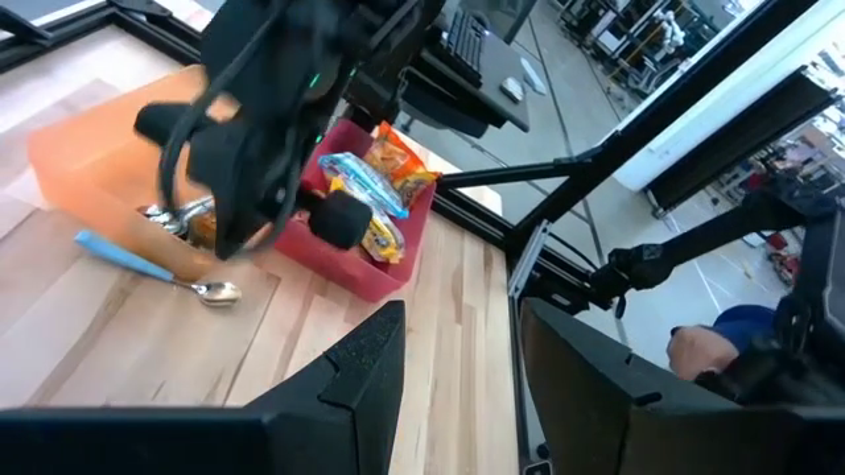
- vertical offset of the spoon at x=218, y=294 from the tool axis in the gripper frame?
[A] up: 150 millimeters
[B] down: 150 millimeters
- [B]
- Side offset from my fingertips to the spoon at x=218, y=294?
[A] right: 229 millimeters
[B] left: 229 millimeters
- [B]
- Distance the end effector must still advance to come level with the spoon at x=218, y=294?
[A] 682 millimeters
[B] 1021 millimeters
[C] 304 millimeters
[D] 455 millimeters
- [C]
